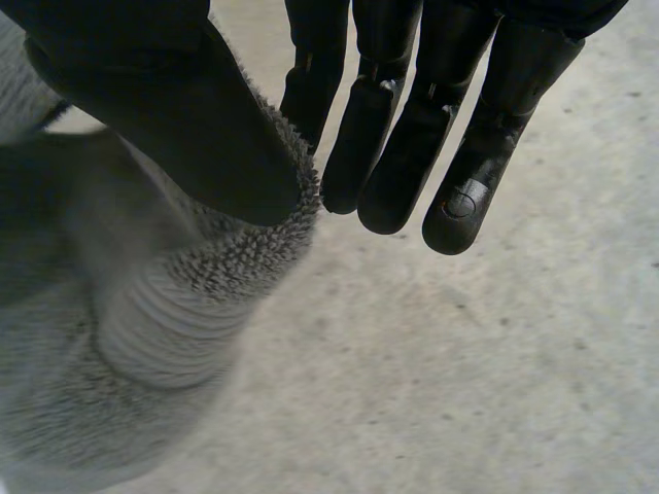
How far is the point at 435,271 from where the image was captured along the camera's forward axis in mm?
577

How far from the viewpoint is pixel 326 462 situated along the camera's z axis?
1.618 feet

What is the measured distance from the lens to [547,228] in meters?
0.61

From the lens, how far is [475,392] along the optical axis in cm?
52.7

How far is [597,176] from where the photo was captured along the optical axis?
2.095ft

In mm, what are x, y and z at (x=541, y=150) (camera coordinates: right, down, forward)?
(347, -150, 649)

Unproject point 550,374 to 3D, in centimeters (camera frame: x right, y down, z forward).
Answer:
(30.0, 17.5, 53.9)

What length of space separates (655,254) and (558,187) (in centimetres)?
16.8

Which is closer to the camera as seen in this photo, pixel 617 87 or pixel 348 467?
pixel 348 467

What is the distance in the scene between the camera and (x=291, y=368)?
20.70 inches

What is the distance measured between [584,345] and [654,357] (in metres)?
0.10

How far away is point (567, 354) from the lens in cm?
54.8

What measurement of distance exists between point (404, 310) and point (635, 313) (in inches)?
13.11

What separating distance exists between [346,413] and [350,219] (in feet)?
0.87

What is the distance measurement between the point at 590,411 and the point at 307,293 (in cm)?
40.2

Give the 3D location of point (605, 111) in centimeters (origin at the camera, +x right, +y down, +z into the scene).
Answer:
(47.4, -22.4, 68.0)

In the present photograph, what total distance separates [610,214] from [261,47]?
0.63 m

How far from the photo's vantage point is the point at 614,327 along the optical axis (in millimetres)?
562

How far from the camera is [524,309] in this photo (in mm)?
565
